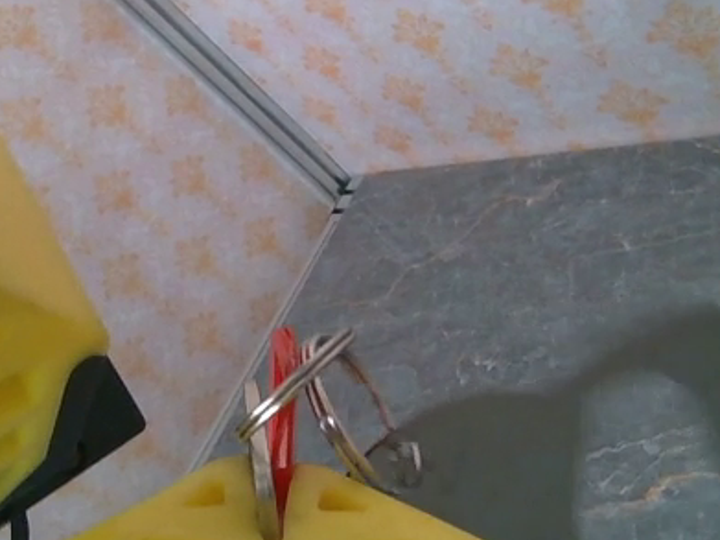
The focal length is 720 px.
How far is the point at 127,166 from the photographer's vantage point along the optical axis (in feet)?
2.557

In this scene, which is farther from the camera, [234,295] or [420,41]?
[234,295]

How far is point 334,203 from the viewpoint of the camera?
0.945 meters

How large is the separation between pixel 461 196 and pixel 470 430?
0.263m

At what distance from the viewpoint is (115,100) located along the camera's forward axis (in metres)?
0.765

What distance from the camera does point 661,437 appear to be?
46.5 centimetres

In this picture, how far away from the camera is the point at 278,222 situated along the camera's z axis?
0.912 m

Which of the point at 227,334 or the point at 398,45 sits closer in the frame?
the point at 398,45

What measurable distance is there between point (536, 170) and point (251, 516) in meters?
0.643

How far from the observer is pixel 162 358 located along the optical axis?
0.819 metres

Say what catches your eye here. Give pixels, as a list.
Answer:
- red keys [280,380]
- keyring [337,387]

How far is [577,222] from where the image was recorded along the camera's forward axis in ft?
2.015

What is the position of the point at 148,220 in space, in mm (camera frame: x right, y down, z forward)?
(-241, -57, 799)

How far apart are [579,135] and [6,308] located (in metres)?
0.650

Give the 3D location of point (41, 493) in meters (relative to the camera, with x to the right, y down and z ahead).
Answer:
(-0.049, 0.035, 0.109)

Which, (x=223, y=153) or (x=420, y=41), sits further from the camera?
(x=223, y=153)

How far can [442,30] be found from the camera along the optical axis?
0.622m

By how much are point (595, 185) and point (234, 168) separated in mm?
429
